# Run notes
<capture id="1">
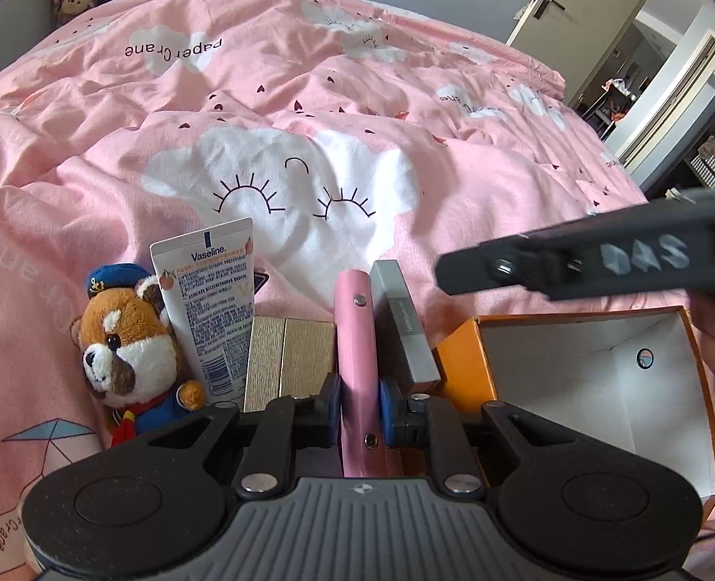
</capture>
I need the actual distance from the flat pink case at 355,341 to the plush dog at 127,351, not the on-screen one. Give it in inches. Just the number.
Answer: 4.3
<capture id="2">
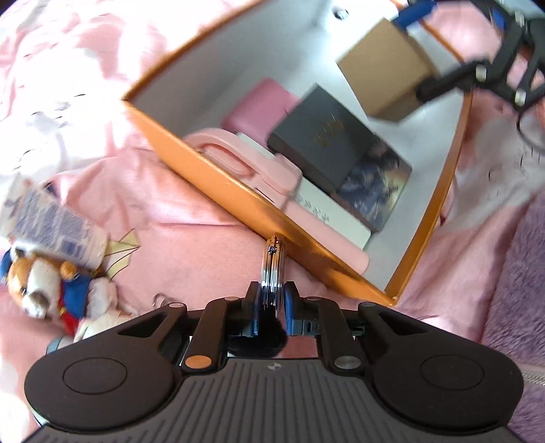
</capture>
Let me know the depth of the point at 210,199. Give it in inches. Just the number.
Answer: 10.0
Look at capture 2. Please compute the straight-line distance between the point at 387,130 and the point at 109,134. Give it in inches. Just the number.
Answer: 14.0
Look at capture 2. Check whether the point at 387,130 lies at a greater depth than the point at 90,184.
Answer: Yes
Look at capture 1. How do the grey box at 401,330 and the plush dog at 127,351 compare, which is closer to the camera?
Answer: plush dog
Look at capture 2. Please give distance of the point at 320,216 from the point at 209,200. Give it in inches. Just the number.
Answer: 4.4
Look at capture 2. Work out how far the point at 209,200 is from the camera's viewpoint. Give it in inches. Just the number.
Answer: 10.0
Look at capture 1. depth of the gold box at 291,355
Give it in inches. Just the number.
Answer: 6.9
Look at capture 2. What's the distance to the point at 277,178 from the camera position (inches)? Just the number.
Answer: 7.9
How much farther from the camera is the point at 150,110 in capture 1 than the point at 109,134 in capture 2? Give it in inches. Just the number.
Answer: 2.1
